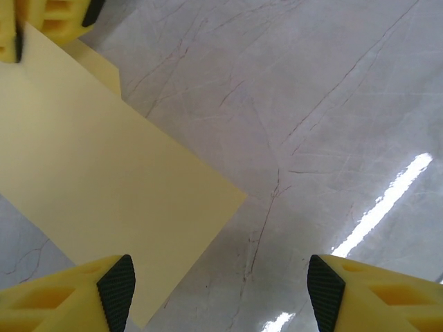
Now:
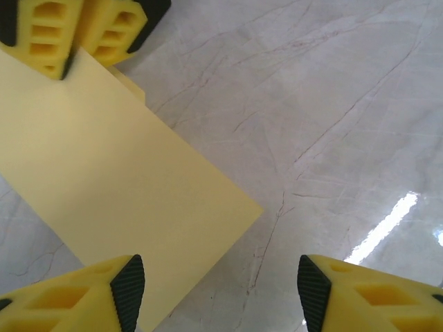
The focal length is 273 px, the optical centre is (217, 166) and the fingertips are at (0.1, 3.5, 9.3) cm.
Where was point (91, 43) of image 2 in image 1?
[35, 16]
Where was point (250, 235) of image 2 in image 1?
[244, 219]
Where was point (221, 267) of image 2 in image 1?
[214, 255]
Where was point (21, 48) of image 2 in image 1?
out of view
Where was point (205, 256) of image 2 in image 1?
[191, 247]
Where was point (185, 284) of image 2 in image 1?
[173, 277]
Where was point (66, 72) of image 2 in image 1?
[20, 54]
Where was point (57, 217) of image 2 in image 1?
[37, 212]
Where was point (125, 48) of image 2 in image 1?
[79, 20]
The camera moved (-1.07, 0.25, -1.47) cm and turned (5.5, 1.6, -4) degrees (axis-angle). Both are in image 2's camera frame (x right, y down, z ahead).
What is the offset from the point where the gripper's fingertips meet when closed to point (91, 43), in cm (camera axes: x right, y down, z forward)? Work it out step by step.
Match in image 1: (35, 16)
Lens distortion: small
With the camera's turn undone = (35, 16) rotated by (-5.5, -1.6, 4) degrees = (43, 34)
Parallax in x = 43 − 91 = -48 px
Pixels from centre = 43 − 217 = -174 px
Depth = (focal length × move right − pixels from centre × move ahead) / parallax = (273 × (-1.07) − (-174) × (-1.47)) / (-48) = (-292.11 − 255.78) / (-48) = -547.89 / (-48) = 11.4 cm
Right of the camera = (x − centre x) × depth / focal length = (91 − 217) × 11.4 / 273 = -5.3 cm
Down from the camera = (y − centre y) × depth / focal length = (43 − 166) × 11.4 / 273 = -5.1 cm
From the fingertips = (right, down, depth) − fingertips = (-5.3, -5.1, 11.4) − (0.1, 3.5, 9.3) = (-5.4, -8.6, 2.1) cm
Would the fingertips close on that exact spot? no
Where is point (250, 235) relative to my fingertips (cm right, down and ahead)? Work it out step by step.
Match in image 1: (244, 219)
Lens distortion: small
With the camera's turn undone = (244, 219) rotated by (-5.5, -1.6, 4) degrees = (232, 248)
Parallax in x = 232 − 250 = -18 px
Pixels from centre = 232 − 217 = 15 px
Depth = (focal length × move right − pixels from centre × move ahead) / parallax = (273 × (-1.07) − 15 × (-1.47)) / (-18) = (-292.11 − (-22.05)) / (-18) = -270.06 / (-18) = 15.0 cm
Right of the camera = (x − centre x) × depth / focal length = (250 − 217) × 15.0 / 273 = 1.8 cm
Down from the camera = (y − centre y) × depth / focal length = (235 − 166) × 15.0 / 273 = 3.8 cm
From the fingertips = (right, down, depth) − fingertips = (1.8, 3.8, 15.0) − (0.1, 3.5, 9.3) = (1.7, 0.3, 5.7) cm
Would the fingertips close on that exact spot? no
